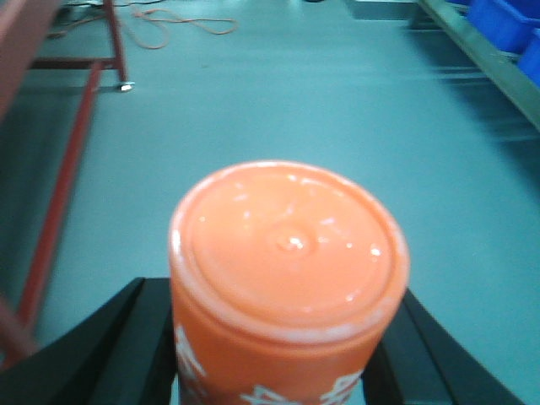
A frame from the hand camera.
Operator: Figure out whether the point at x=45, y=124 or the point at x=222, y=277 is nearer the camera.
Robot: I'd say the point at x=222, y=277.
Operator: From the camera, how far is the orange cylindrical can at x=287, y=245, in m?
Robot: 0.1 m.
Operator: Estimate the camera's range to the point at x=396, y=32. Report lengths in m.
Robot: Maybe 2.6 m.
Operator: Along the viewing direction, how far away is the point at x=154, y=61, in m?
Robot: Estimated at 2.2 m.
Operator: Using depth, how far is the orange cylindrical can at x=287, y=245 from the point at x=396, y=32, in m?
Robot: 2.8 m or so.
